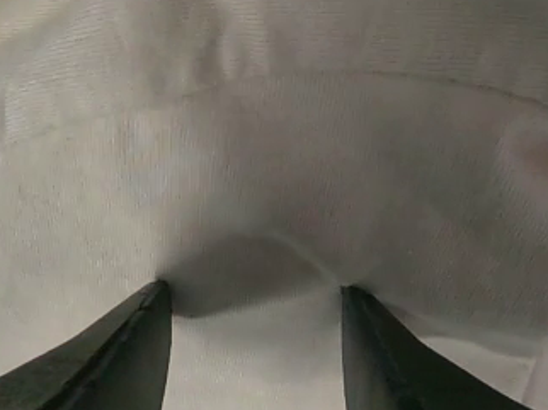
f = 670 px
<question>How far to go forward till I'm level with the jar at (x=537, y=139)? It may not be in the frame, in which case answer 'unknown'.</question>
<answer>unknown</answer>
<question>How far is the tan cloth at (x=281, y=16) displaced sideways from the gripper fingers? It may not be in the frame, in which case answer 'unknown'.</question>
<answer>right 0.6 cm</answer>
